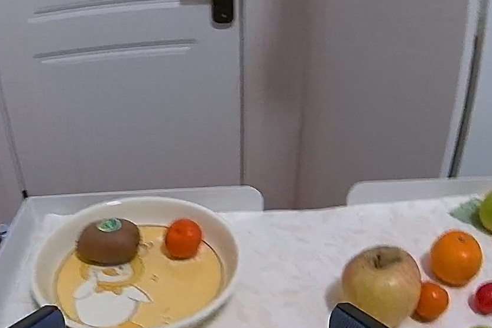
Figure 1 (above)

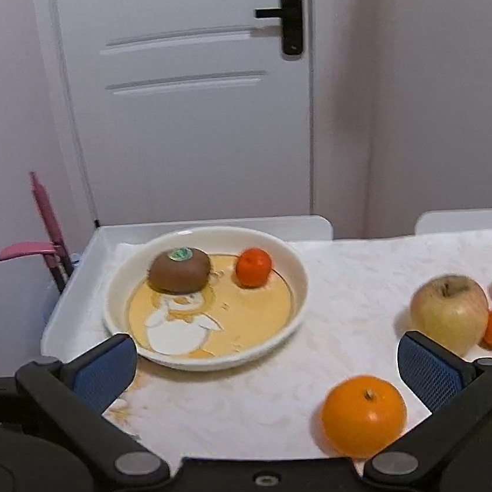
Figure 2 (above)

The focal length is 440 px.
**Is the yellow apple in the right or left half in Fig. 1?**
Right

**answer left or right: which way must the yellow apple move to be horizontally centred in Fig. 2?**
Left

